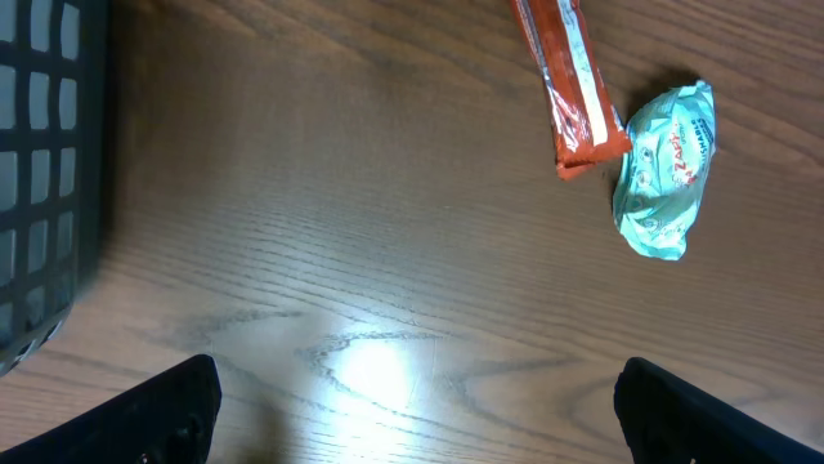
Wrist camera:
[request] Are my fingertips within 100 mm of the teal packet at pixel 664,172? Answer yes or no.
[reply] No.
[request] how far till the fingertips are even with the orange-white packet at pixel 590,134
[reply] 203 mm.
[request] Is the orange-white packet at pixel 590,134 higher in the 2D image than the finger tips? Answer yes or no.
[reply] Yes.
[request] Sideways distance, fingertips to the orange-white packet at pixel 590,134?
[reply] 115 mm to the right.
